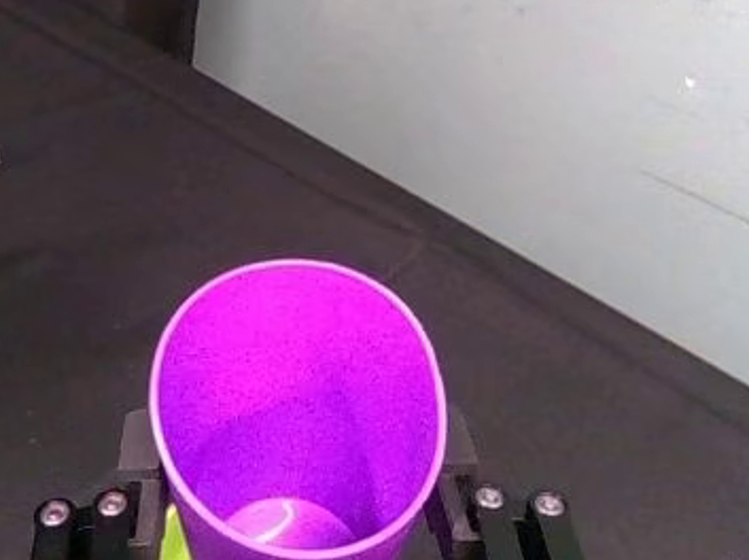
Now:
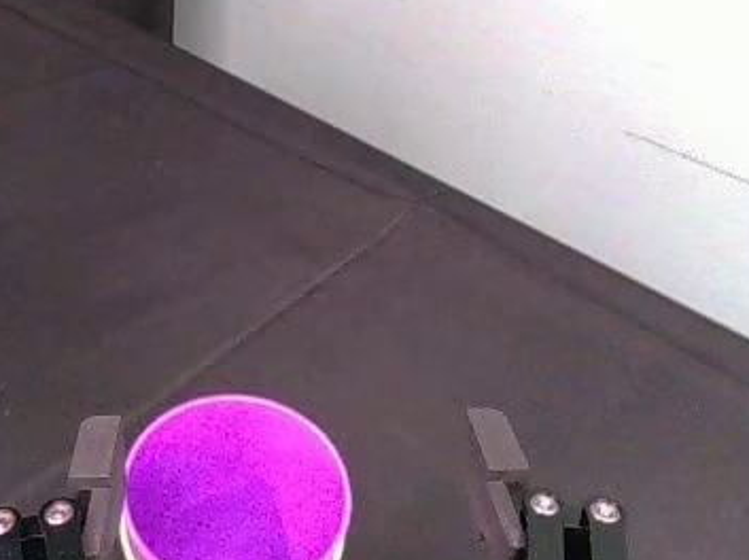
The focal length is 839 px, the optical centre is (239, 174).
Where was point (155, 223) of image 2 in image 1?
[177, 252]
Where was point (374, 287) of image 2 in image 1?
hidden
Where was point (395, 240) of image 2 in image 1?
[409, 277]
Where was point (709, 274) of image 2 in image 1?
[712, 312]
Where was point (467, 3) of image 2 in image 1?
[483, 35]
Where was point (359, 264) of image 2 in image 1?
hidden
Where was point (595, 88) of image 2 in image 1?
[606, 124]
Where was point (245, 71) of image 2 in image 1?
[260, 89]
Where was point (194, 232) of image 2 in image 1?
[214, 262]
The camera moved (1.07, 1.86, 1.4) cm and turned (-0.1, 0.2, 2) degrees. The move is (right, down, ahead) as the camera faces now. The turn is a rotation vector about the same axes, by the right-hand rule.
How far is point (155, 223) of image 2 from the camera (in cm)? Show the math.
In image 1: (177, 252)
Lens distortion: small
Corrected for the turn = (177, 252) rotated by (0.1, -0.2, -2) degrees = (177, 253)
Shift in y = 253 − 223 = 30 px
Pixels from centre = 253 − 174 = 79 px
Depth = (focal length × move down − pixels from centre × move ahead) ÷ shift = (839 × 1.86 − 79 × 1.4) ÷ 30 = (1560.54 − 110.6) ÷ 30 = 1449.94 ÷ 30 = 48.3 cm
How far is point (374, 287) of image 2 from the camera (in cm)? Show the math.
In image 1: hidden, so can't triangulate
Depth ≈ 44.8 cm
